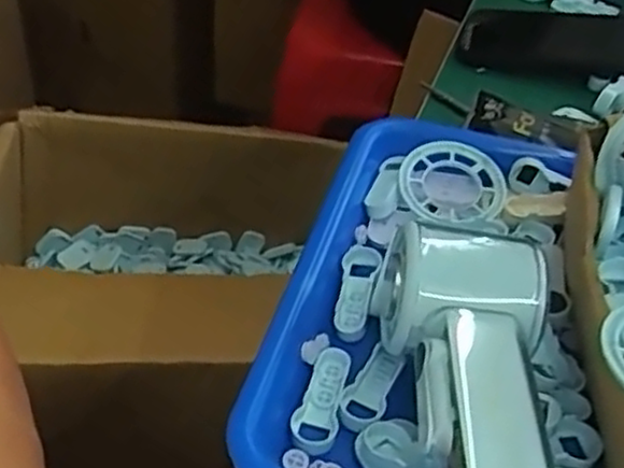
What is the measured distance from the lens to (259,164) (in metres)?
0.861

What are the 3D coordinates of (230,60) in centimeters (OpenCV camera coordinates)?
(-15.7, -32.9, 147.1)

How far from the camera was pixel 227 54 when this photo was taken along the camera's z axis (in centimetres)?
146.4

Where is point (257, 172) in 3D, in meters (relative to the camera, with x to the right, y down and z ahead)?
(-0.062, -0.068, 0.865)

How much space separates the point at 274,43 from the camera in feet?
4.590

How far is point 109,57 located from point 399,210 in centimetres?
123.2

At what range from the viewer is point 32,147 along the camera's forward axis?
0.806 metres

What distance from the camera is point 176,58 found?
149.8 centimetres

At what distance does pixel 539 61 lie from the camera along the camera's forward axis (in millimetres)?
565

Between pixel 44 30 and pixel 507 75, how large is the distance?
1215 millimetres

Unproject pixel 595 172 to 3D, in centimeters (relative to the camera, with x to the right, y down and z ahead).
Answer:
(12.3, -2.7, 34.9)

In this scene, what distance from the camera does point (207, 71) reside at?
1499mm

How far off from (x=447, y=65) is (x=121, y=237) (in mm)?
488

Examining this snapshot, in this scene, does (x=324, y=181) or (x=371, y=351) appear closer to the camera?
(x=371, y=351)

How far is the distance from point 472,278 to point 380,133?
5.78 inches

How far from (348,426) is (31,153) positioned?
60.0 centimetres

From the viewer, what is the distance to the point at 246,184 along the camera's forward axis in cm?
87.4

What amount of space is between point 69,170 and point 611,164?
24.91 inches

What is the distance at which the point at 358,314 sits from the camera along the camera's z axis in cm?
37.1

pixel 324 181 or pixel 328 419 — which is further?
pixel 324 181
